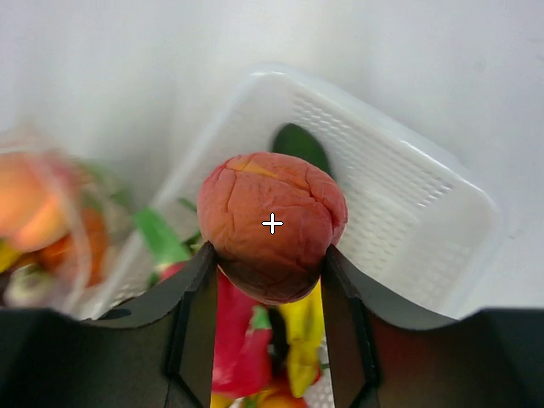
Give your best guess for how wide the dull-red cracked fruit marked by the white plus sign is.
Around 57 millimetres, I'd say.
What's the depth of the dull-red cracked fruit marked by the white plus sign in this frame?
About 122 millimetres from the camera.
